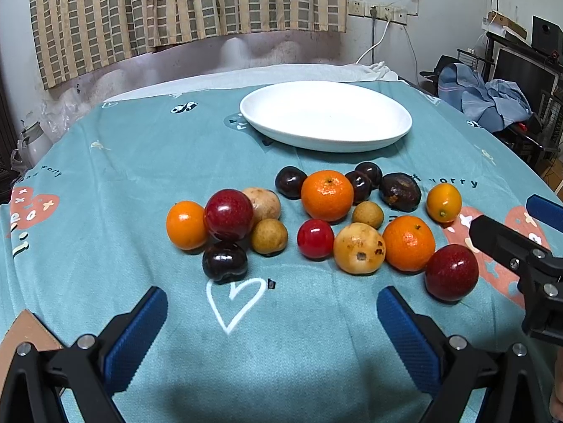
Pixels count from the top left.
How far back from the lens is the white plate at pixel 318,115?
~37.9 cm
Tell me how wide the dark cherry at pixel 223,261 is.
~3.2 cm
How far is the dark cherry at pixel 223,261 from me, looking through this camera?
~17.1 cm
